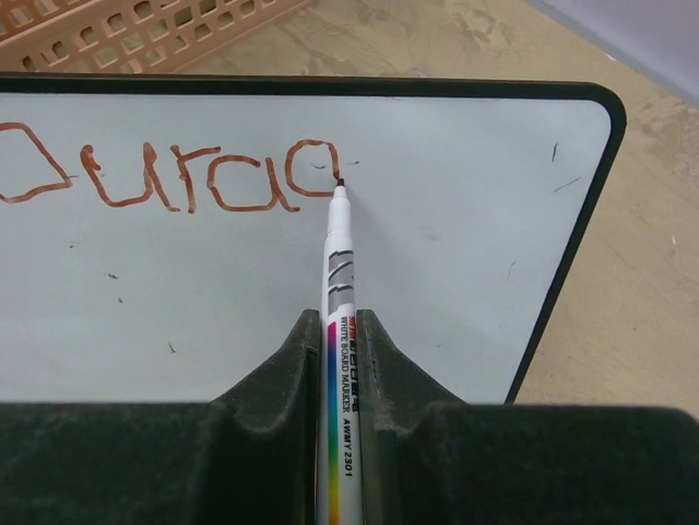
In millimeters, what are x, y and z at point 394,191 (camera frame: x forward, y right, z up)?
(191, 18, 28)

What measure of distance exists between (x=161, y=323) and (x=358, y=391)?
13.8cm

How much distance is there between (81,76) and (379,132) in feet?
0.339

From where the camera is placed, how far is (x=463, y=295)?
22.5 cm

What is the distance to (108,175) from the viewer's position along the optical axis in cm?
17.5

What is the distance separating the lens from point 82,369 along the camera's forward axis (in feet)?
0.750

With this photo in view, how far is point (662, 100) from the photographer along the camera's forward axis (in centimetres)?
44.1

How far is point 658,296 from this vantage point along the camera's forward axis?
381mm

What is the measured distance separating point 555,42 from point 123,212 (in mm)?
427

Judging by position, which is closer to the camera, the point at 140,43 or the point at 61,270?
the point at 61,270

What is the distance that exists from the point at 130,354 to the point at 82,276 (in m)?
0.048

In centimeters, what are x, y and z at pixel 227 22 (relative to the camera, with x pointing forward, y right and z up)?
(38.0, -9.8, 19.2)

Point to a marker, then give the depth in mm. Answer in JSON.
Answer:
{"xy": [338, 252], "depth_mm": 153}

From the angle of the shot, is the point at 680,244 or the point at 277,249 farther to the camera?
the point at 680,244

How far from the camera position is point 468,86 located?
0.171 metres

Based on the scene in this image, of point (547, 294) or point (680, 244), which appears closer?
point (547, 294)

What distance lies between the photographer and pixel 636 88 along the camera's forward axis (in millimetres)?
441

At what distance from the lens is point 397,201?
0.636 ft
